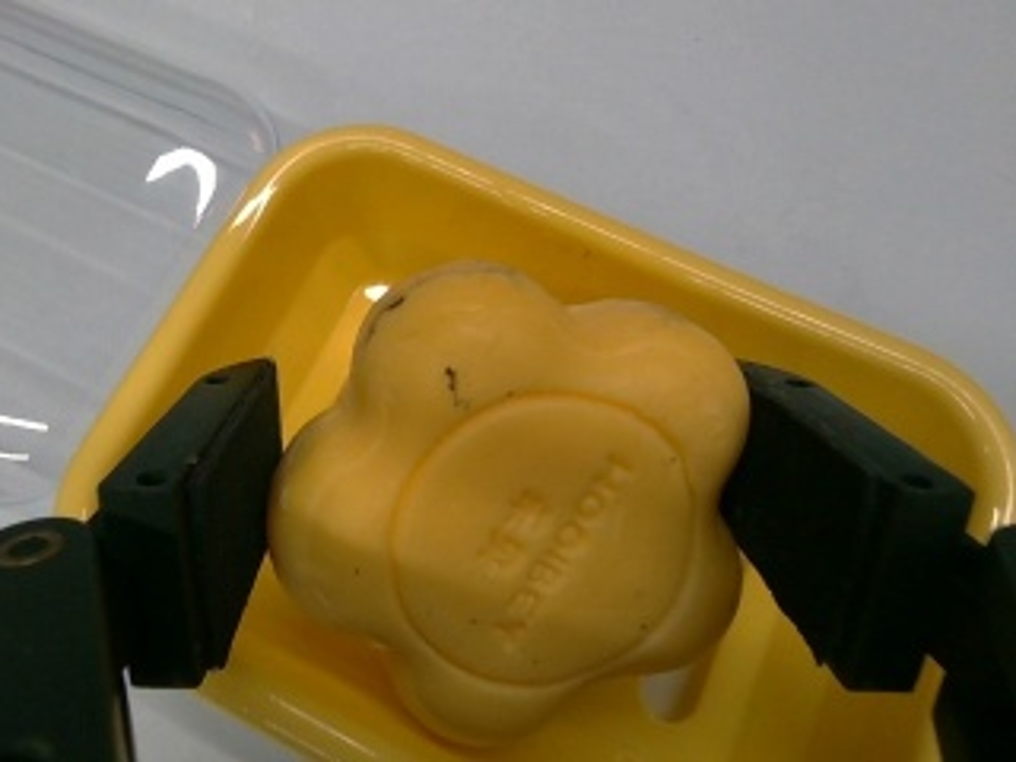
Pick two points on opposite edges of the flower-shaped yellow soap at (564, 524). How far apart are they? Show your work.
Physical size ≈ 5.3 cm
Opposite edges: (285, 455), (738, 568)
Size in pixels = √((738 − 285)² + (568 − 455)²) = 467 px
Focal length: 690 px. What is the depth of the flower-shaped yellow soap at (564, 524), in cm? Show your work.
Depth = focal length × physical size ÷ size in pixels = 690 × 5.3 ÷ 467 = 7.8 cm
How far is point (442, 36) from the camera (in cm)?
16.8
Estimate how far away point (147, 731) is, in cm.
12.4
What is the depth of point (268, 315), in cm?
12.4
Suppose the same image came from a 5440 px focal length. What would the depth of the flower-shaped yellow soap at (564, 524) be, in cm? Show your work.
Depth = focal length × physical size ÷ size in pixels = 5440 × 5.3 ÷ 467 = 61.7 cm
